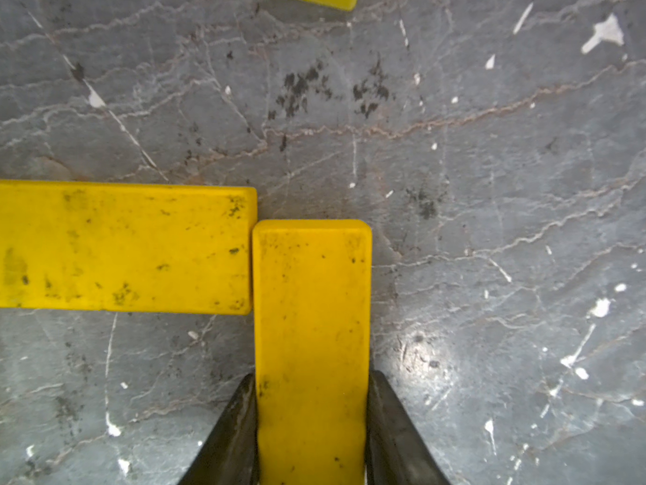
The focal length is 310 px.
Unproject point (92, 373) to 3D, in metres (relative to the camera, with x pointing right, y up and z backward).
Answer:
(-0.071, -0.037, -0.096)

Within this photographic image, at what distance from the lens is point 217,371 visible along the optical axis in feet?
0.320

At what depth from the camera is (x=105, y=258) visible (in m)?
0.075

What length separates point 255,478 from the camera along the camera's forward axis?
0.088 meters

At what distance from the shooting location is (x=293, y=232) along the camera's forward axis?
7.4 centimetres

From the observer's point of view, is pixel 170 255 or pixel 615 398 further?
pixel 615 398

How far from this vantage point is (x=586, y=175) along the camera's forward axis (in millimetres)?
90

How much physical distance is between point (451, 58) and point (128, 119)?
89 millimetres

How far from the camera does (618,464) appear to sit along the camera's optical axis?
0.357 feet

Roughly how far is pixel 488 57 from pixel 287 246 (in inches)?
2.79

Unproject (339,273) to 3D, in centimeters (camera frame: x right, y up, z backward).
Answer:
(0.4, -0.7, -7.6)

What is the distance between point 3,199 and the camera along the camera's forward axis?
0.234 feet

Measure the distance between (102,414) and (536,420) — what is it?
13.6 centimetres

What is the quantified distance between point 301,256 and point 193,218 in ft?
0.089

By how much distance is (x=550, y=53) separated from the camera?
0.271 ft

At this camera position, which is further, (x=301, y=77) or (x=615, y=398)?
(x=615, y=398)

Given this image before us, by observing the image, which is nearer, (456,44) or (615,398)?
(456,44)

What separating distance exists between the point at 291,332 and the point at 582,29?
0.106 meters

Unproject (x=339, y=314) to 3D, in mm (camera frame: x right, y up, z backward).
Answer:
(4, -16, -78)

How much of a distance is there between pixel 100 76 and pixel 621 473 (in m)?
0.194

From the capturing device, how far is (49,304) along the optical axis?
0.077 meters
